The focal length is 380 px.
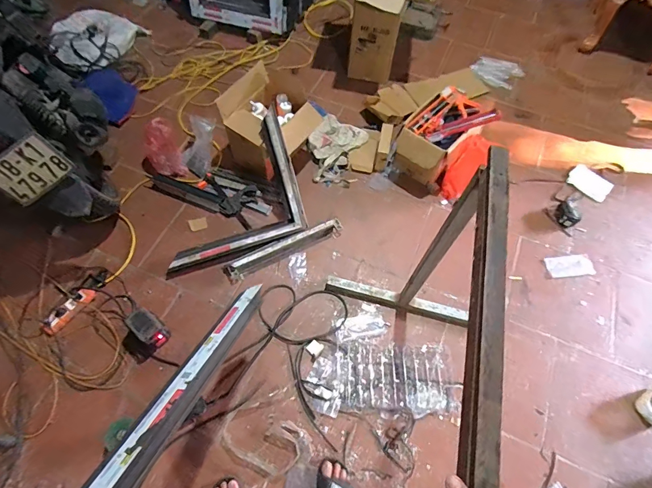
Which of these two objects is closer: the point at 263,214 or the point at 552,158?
the point at 263,214

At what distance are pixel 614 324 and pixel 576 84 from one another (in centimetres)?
126.9

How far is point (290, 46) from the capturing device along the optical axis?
222.6 centimetres

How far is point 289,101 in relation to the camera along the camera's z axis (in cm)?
167.7

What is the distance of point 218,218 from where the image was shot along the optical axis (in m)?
1.645

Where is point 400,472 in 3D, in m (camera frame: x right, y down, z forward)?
(0.237, 0.732, 1.201)

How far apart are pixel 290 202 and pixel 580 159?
4.821ft

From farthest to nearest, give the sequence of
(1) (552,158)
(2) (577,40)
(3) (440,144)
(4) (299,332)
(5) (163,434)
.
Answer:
(2) (577,40) → (1) (552,158) → (3) (440,144) → (4) (299,332) → (5) (163,434)

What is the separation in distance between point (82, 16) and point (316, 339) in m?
2.342

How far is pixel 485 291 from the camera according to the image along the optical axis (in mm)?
601

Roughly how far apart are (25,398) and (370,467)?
1155 mm

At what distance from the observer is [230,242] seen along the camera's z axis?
1511 millimetres

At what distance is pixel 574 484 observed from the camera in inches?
47.63

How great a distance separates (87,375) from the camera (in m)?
1.274

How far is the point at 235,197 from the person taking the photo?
1.665 metres

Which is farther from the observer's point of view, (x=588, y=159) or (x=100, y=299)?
(x=588, y=159)

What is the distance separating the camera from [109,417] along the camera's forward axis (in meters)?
1.256

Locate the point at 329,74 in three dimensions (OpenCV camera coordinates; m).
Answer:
(0.020, -0.944, 2.086)

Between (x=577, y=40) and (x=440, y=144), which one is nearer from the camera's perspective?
(x=440, y=144)

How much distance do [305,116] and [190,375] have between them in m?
1.189

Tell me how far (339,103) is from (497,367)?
1.786 m

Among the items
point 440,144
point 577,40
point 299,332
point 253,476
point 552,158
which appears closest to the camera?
point 253,476

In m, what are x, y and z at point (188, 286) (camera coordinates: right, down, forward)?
(-0.533, 0.164, 1.461)
